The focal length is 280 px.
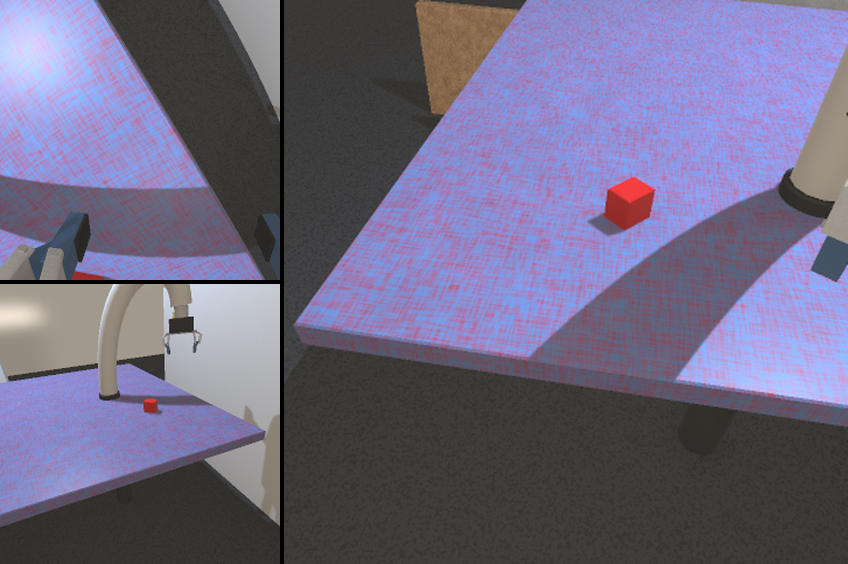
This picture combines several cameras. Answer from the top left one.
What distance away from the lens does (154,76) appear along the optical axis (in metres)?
0.862

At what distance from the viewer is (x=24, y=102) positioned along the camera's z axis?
28.5 cm

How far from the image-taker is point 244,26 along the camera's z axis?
712 millimetres

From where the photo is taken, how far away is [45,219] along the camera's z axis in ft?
1.081

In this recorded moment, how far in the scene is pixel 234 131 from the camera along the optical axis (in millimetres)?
905

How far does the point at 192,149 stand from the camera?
931 millimetres

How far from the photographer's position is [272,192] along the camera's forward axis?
0.973 meters

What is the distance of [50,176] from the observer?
0.311m

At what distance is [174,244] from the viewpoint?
0.333 meters
